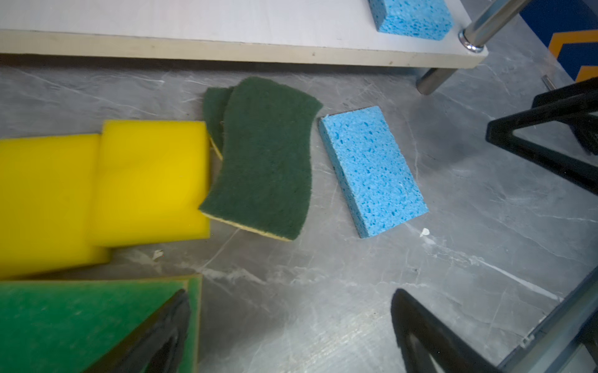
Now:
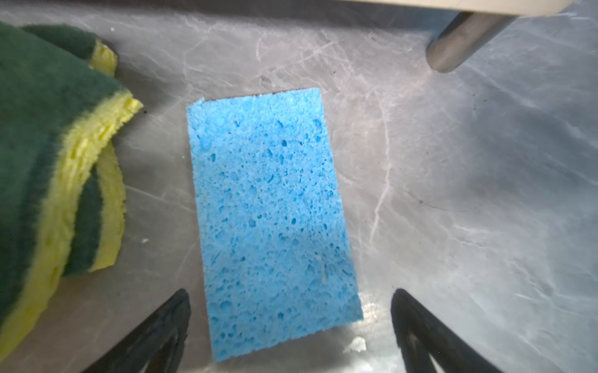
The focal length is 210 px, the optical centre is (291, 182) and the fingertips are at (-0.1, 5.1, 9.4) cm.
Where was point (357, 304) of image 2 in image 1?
[424, 205]
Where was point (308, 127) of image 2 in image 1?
[379, 124]
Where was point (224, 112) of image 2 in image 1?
[339, 120]
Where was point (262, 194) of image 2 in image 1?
[368, 157]
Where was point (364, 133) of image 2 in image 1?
[399, 127]
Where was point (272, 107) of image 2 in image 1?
[360, 116]
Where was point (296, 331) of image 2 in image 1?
[402, 220]
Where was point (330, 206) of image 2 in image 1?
[400, 160]
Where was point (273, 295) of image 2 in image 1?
[387, 204]
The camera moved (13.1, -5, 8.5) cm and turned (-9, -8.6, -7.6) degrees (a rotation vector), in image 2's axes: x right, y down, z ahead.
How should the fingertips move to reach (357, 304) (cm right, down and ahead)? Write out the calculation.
Same point in image 1: (424, 205)
Lens distortion: small
Corrected for the turn = (424, 205) rotated by (9, 8.6, 7.6) degrees = (468, 194)
Parallax in x = 468 - 357 = 111 px
Pixels from centre = 468 - 291 = 177 px
Depth = (focal length * move right - pixels from centre * move ahead) / parallax = (210 * 13.1 - 177 * 8.5) / 111 = (2751 - 1504.5) / 111 = 1246.5 / 111 = 11.2 cm
Right of the camera ~ 3.5 cm
Down from the camera ~ 6.0 cm
From the fingertips = (right, down, depth) - fingertips = (3.5, 6.0, 11.2) - (-0.1, 5.1, 9.4) = (3.6, 0.9, 1.8) cm
Between the fingers? maybe
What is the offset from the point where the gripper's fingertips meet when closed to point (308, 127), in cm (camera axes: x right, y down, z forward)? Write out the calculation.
Same point in image 1: (379, 124)
Lens distortion: small
Corrected for the turn = (379, 124) rotated by (9, 8.6, 7.6) degrees = (436, 96)
Parallax in x = 436 - 308 = 128 px
Pixels from centre = 436 - 291 = 145 px
Depth = (focal length * move right - pixels from centre * move ahead) / parallax = (210 * 13.1 - 145 * 8.5) / 128 = (2751 - 1232.5) / 128 = 1518.5 / 128 = 11.9 cm
Right of the camera ~ 0.9 cm
Down from the camera ~ -2.9 cm
From the fingertips = (right, down, depth) - fingertips = (0.9, -2.9, 11.9) - (-0.1, 5.1, 9.4) = (1.0, -8.0, 2.5) cm
Between the fingers? no
